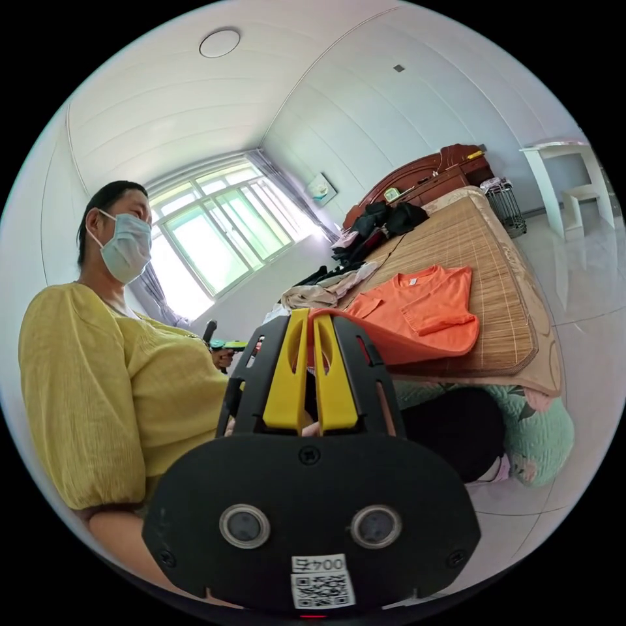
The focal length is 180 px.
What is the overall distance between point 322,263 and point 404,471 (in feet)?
10.346

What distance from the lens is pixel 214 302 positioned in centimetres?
215.6

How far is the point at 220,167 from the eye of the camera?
7.238ft

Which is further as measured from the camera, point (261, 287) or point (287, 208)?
point (287, 208)

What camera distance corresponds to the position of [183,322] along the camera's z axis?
5.980 feet

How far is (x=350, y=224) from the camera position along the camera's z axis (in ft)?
8.788

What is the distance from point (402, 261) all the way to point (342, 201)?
2.255 meters

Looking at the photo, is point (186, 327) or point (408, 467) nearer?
point (408, 467)

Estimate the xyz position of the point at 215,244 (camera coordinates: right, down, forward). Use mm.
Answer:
(-1346, -1016, 2224)

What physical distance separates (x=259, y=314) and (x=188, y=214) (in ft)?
6.030

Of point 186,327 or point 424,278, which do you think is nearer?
point 424,278

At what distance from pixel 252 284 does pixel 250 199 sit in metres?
1.539

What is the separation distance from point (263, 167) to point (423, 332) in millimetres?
3707

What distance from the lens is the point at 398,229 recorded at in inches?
64.77

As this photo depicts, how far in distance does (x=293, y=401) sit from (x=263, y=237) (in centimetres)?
300.2

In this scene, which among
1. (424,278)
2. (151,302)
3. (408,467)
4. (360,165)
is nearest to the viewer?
(408,467)

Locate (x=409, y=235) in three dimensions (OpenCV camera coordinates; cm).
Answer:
(88.2, -73.9, 141.6)

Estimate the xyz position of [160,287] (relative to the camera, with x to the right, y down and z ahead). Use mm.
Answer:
(-1752, -354, 1667)

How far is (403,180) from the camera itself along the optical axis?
1762 millimetres

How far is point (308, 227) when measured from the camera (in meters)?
3.108

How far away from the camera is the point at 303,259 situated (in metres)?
2.874

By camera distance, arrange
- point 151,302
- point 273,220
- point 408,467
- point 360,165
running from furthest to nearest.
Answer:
point 273,220
point 360,165
point 151,302
point 408,467

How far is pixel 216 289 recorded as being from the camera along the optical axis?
2207mm
